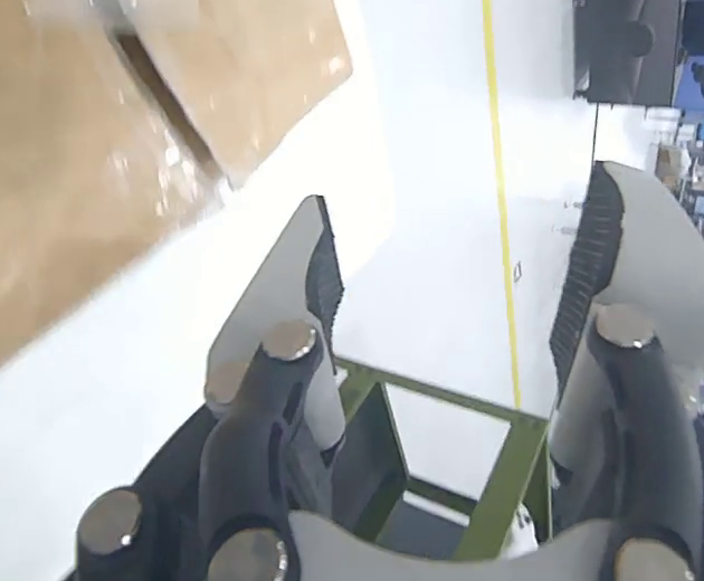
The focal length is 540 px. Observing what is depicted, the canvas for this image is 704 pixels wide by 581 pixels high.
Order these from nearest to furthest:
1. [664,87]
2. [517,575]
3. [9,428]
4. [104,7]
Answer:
[517,575], [104,7], [9,428], [664,87]

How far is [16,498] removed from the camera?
392 mm

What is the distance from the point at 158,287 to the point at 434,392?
667mm

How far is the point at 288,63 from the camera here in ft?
0.846

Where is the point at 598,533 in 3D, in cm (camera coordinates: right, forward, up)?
(2.8, 6.2, -2.9)

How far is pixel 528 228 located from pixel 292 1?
3.249 meters

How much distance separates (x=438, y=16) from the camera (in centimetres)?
190.8

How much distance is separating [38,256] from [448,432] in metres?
2.783

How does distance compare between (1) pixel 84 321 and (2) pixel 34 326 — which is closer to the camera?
(2) pixel 34 326

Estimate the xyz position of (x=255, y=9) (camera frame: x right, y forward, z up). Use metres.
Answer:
(-0.046, 0.236, 0.126)

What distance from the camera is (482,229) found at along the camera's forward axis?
2689 mm

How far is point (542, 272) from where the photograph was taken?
3.710 metres

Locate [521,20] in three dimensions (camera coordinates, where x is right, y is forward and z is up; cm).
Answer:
(84.9, 254.5, 141.7)

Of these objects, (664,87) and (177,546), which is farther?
(664,87)

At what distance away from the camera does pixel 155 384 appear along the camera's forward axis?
0.457m

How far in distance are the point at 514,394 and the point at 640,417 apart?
385.4 cm

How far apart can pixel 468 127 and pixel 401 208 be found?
0.624 meters

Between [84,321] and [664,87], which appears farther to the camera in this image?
[664,87]

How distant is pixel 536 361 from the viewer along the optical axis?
400.6 cm

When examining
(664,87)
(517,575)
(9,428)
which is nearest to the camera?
(517,575)

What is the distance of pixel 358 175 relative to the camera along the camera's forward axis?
0.598 m

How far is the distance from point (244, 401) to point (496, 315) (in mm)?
3145

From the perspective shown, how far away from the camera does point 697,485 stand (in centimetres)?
6.4
